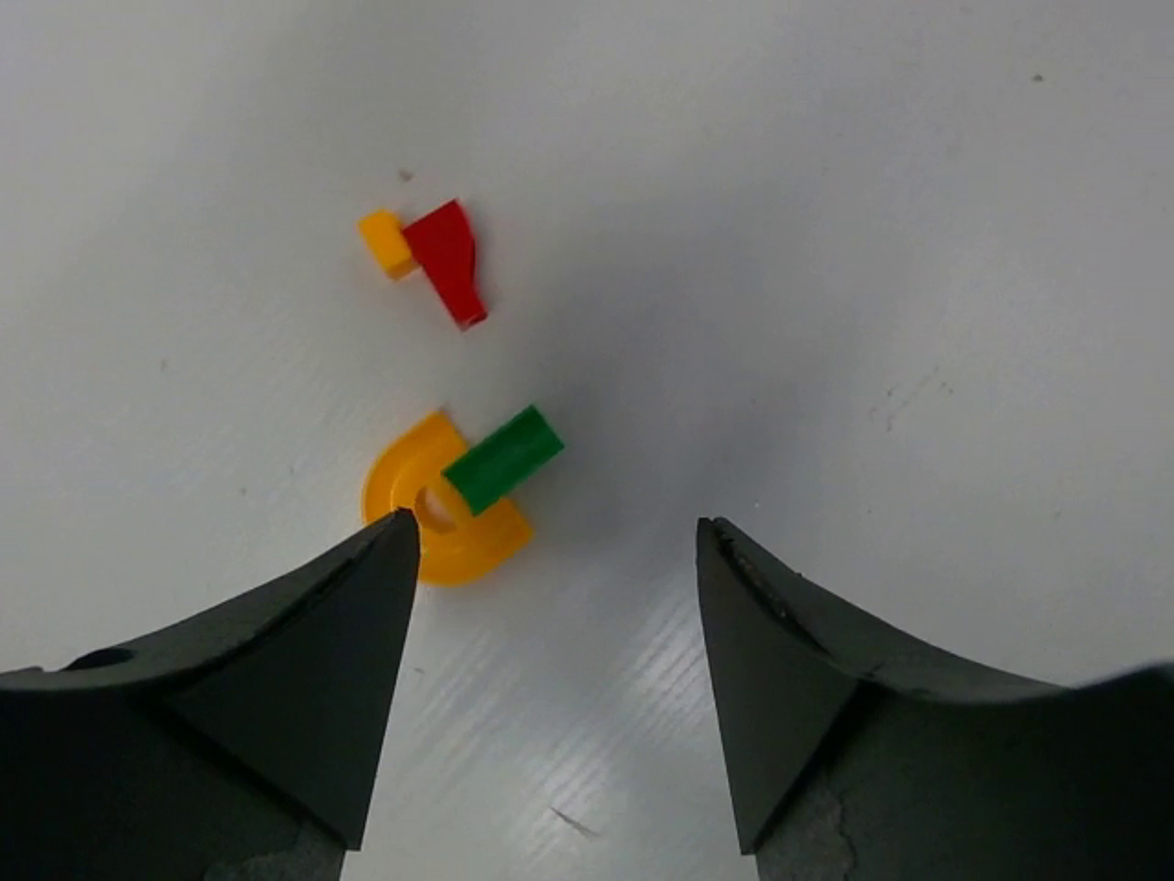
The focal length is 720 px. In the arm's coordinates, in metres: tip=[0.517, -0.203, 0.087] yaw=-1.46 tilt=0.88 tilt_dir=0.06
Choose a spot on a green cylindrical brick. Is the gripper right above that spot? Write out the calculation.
Green cylindrical brick: pixel (523, 445)
Where the gripper would land: (553, 502)
Gap right in the picture: about -0.008 m
Gap up in the picture: about 0.018 m
Picture right, in the arm's axes = (cos(yaw), sin(yaw)) = (cos(-1.46), sin(-1.46)) = (0.111, -0.994)
Picture up, in the arm's axes = (-sin(yaw), cos(yaw)) = (0.994, 0.111)
Move = gap right * picture right + gap up * picture up = -0.008 * (0.111, -0.994) + 0.018 * (0.994, 0.111) = (0.017, 0.010) m
Target = tip + move = (0.517, -0.203) + (0.017, 0.010) = (0.534, -0.193) m
Distance to move = sqrt(0.017^2 + 0.010^2) = 0.01972 m
Lined up (within 0.02 m)? 0.01972 < 0.02, so yes
